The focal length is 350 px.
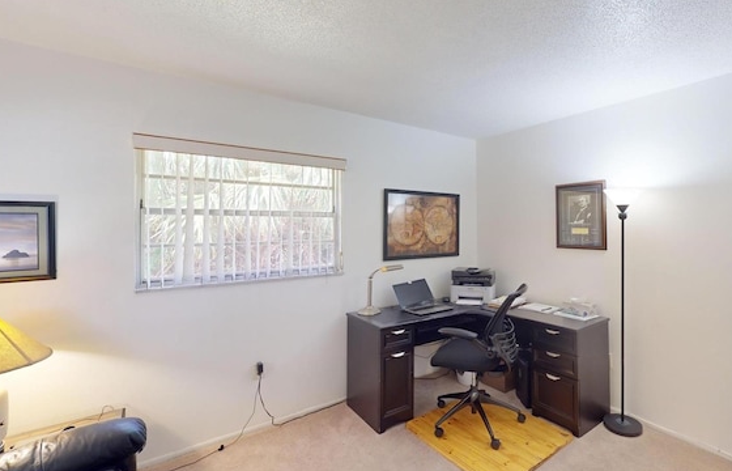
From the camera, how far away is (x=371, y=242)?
314 centimetres

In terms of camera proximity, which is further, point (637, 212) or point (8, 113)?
point (637, 212)

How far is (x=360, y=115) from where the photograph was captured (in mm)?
3026

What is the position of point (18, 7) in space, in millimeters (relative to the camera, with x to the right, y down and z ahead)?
(-1555, -1030, 1603)

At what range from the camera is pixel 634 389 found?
2.58 m

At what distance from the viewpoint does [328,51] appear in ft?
6.29

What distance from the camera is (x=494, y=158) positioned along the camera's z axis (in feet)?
12.0

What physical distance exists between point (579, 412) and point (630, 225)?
145 centimetres

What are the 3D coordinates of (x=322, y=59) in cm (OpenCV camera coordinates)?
(-25, -104, 201)

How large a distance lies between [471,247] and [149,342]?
3.06 metres

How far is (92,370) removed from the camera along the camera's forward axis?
2.14 metres

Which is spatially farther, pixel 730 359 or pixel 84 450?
pixel 730 359

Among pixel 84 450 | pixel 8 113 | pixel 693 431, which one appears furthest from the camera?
pixel 693 431

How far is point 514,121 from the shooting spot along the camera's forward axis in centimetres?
313

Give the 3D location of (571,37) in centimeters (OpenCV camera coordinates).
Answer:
(107, -103, 170)

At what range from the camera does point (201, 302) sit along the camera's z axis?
8.00ft

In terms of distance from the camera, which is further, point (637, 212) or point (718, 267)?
point (637, 212)

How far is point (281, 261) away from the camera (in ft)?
8.99

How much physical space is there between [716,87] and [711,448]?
2380mm

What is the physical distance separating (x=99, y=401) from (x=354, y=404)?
1.67 m

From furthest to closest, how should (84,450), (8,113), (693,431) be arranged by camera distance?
(693,431)
(8,113)
(84,450)

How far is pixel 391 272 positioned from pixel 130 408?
211 cm

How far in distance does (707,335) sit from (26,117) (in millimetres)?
4335
